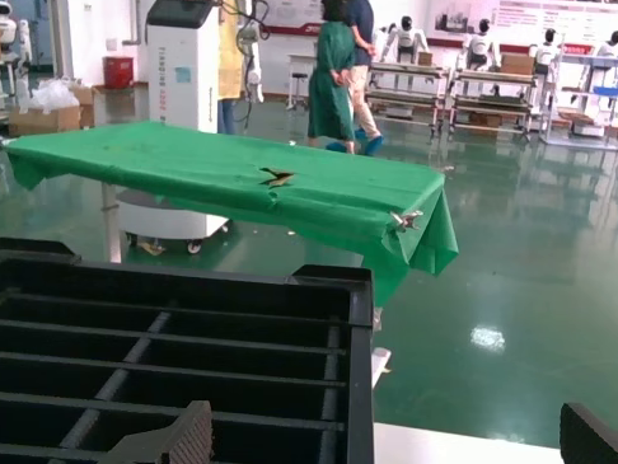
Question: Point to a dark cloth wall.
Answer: I don't see a dark cloth wall.

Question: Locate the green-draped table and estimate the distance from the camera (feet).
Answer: (230, 187), 2.8 ft

